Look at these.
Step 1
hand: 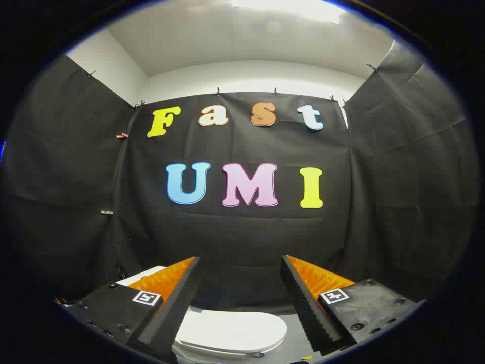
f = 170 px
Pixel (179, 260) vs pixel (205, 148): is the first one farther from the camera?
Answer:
No.
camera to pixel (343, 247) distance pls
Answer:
89.4 cm.
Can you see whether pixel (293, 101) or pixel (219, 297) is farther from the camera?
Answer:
Pixel (293, 101).
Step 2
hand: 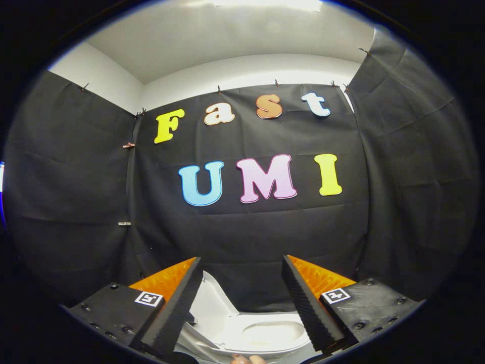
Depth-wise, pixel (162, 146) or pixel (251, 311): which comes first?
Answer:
Pixel (251, 311).
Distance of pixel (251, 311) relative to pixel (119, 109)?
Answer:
248.4 cm.
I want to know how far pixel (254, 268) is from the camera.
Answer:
87.7 cm.
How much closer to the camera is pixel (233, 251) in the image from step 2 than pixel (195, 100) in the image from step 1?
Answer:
48.7 cm.
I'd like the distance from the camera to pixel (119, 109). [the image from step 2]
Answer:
128.6 cm.
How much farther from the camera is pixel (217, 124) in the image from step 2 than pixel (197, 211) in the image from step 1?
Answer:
25.0 cm.
